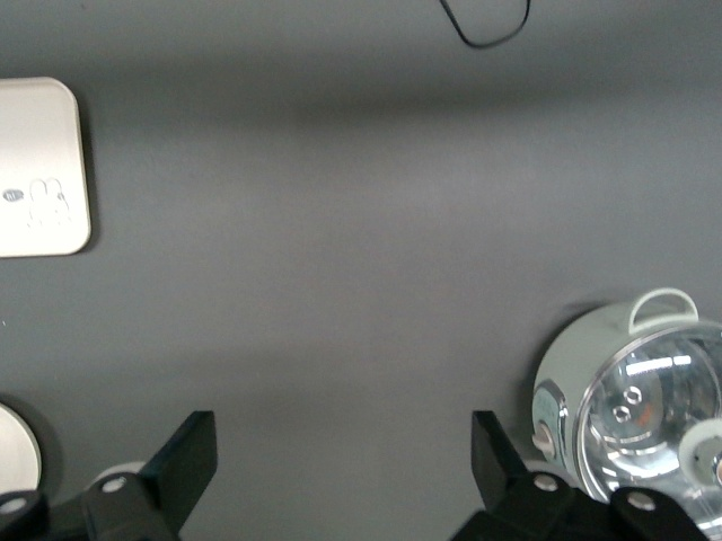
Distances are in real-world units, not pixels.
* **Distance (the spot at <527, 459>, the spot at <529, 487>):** 22 inches
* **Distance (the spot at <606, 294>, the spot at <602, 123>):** 9 inches
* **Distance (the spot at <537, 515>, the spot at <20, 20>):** 30 inches
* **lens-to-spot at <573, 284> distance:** 22 inches
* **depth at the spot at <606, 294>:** 22 inches
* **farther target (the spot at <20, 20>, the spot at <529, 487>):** the spot at <20, 20>
